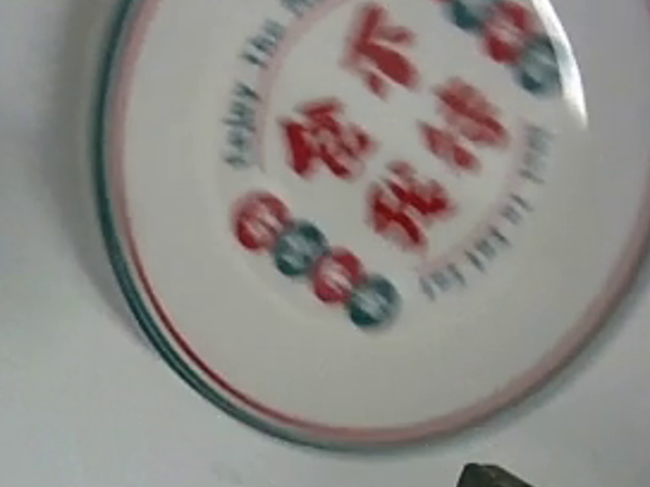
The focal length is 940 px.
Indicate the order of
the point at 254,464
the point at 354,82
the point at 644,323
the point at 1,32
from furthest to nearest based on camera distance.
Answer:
1. the point at 644,323
2. the point at 254,464
3. the point at 354,82
4. the point at 1,32

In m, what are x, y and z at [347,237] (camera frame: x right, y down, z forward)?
(0.007, -0.001, 0.307)

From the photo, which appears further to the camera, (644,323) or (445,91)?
(644,323)

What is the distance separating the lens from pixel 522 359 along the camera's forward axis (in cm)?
33.5

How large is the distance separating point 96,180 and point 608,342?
0.683 feet

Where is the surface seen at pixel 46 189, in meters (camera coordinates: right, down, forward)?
(-0.083, -0.016, 0.276)

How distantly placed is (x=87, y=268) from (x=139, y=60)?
0.066 m

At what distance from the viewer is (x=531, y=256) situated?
33.6 cm

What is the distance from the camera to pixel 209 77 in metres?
0.278

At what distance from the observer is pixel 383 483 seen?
1.117 feet

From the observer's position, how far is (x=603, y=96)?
336 millimetres

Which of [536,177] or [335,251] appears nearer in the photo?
[335,251]

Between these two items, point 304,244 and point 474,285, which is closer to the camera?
point 304,244

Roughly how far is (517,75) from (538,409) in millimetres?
124

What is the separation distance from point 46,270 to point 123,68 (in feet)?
0.218

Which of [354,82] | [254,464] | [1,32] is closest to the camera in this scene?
[1,32]

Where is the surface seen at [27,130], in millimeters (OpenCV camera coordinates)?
(-86, -33, 271)

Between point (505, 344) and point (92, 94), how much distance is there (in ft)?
0.550

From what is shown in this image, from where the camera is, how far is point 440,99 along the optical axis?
0.311 meters

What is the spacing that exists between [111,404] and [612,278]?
0.592 feet

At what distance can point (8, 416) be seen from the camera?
28.2cm

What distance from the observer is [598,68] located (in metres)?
0.333

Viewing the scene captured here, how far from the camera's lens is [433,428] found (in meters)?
0.317
